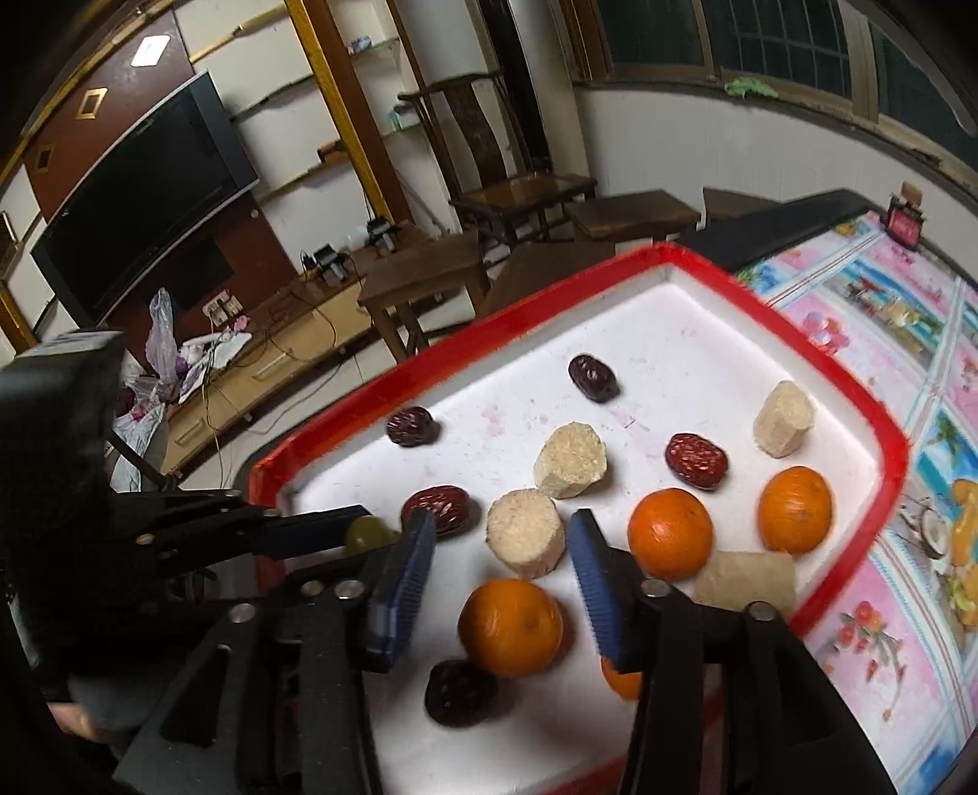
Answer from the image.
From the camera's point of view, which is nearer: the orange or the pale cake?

the orange

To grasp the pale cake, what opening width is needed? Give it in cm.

2.8 centimeters

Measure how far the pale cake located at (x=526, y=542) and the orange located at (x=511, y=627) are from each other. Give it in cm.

3.4 centimeters

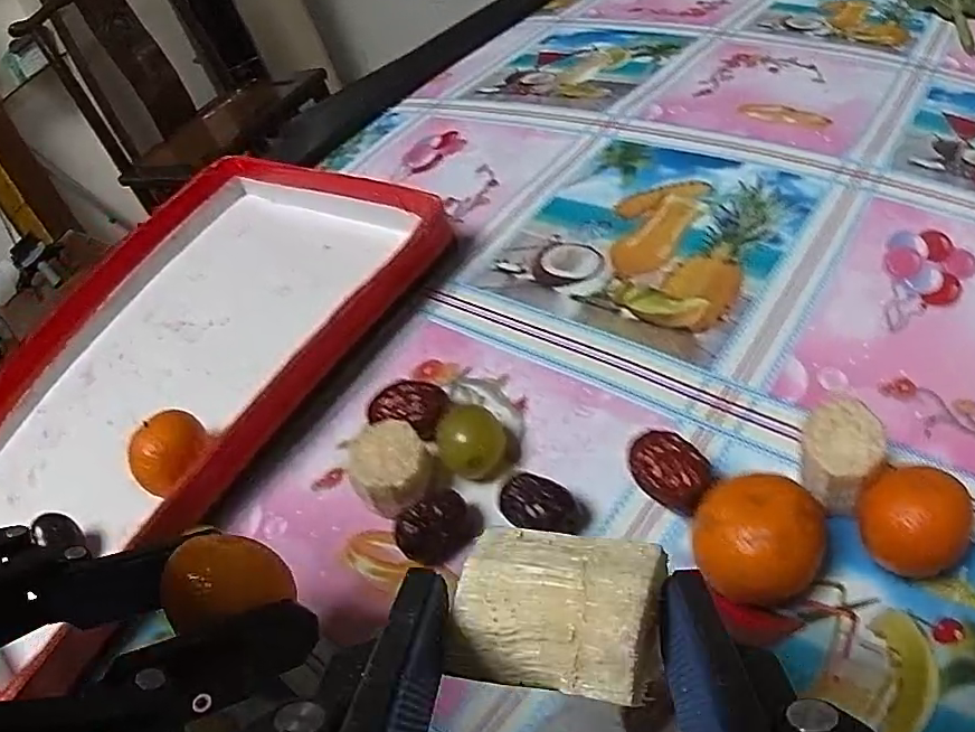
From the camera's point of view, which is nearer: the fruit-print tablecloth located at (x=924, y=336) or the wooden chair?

the fruit-print tablecloth

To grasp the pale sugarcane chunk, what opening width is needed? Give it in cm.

3.5 centimeters

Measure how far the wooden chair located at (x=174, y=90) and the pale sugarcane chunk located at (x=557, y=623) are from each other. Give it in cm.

183.8 centimeters

